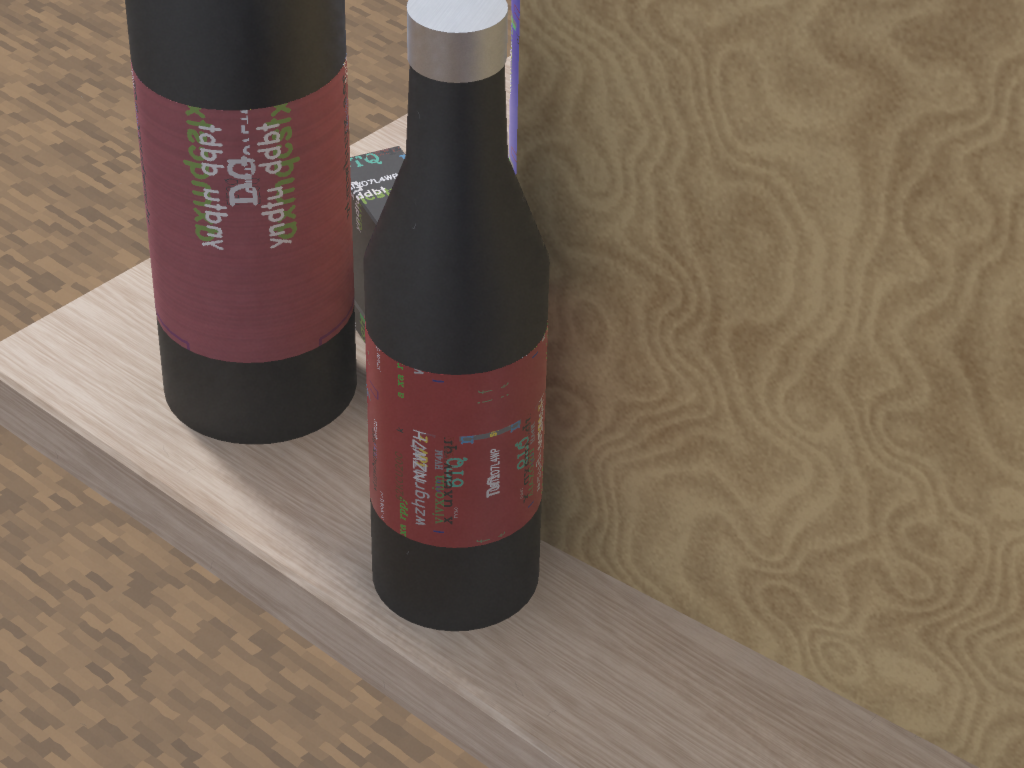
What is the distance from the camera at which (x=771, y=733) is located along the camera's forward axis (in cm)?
77.5

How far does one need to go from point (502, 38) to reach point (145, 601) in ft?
4.047

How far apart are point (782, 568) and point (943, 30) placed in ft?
0.715

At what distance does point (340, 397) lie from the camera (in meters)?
0.895

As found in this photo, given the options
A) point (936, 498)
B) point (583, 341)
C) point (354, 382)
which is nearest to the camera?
point (936, 498)

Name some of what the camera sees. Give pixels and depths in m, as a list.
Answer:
- bottle (456, 340): 0.728 m

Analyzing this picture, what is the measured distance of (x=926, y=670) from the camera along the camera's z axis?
75.7 centimetres

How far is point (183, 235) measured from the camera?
32.71 inches

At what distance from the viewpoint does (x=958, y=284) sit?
667 mm

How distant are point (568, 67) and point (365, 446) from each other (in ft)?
0.722

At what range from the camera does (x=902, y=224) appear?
0.668 m

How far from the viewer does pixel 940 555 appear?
2.383ft

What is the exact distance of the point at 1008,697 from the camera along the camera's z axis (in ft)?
2.427

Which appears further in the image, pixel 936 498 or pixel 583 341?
pixel 583 341

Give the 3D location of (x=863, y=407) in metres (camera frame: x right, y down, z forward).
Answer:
(0.108, 0.007, 0.714)

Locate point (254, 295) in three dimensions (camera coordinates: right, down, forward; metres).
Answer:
(-0.093, -0.032, 0.841)

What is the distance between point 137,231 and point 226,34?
4.923ft

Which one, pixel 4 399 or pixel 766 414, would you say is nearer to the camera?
pixel 766 414
